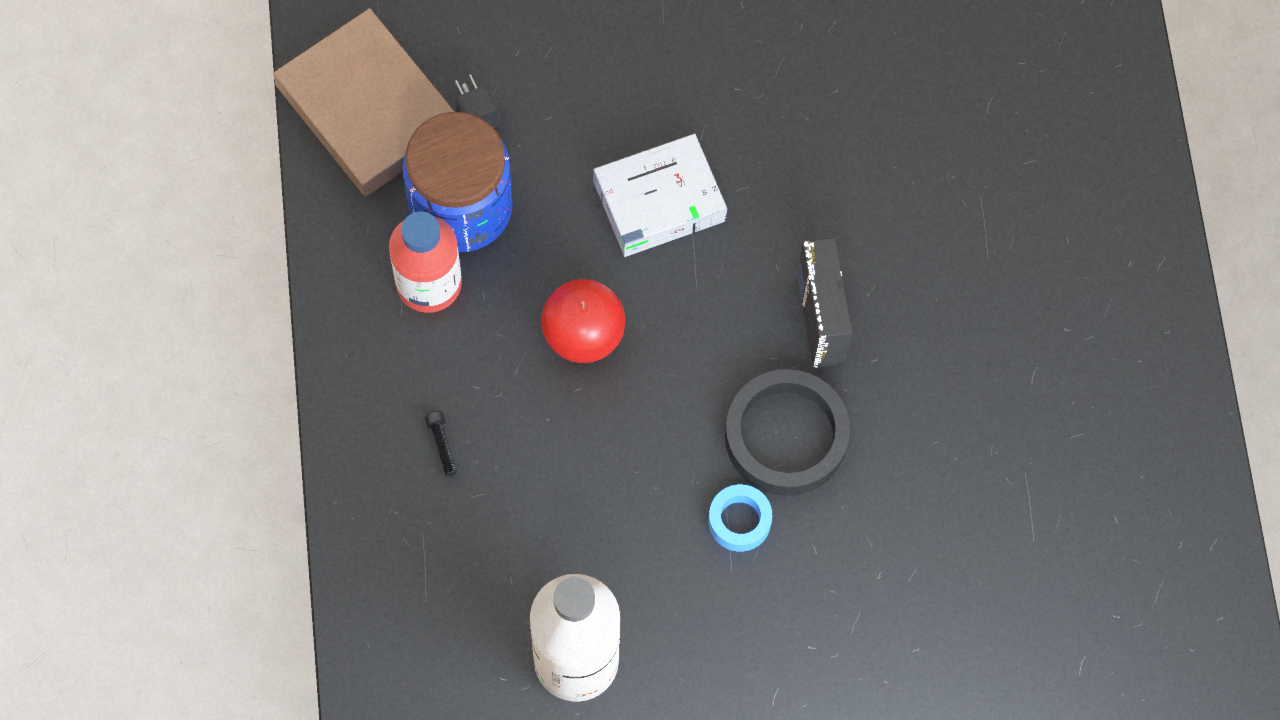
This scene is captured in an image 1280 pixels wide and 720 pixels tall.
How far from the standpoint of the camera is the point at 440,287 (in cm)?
222.5

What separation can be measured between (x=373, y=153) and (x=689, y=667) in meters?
0.500

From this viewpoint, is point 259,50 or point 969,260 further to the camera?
point 259,50

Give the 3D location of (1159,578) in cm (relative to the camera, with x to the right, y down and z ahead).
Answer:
(41.3, 17.4, 220.3)

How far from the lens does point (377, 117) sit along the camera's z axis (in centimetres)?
229.9

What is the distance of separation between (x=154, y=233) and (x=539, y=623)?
48.76 inches

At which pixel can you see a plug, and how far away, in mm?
(478,103), 2295 mm

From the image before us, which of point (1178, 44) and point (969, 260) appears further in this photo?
point (1178, 44)

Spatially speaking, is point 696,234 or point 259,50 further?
point 259,50

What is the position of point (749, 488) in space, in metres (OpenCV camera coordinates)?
(0.087, 0.102, 2.204)

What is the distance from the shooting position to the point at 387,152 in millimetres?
2289

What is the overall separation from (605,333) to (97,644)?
99.2 centimetres

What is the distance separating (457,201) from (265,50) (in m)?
1.080

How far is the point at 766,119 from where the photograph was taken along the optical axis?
2.333 m

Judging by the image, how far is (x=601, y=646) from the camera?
203.6 cm

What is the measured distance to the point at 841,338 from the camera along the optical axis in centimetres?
220.0

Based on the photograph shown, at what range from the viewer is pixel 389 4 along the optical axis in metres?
2.365

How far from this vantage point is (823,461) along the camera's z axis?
2207 millimetres
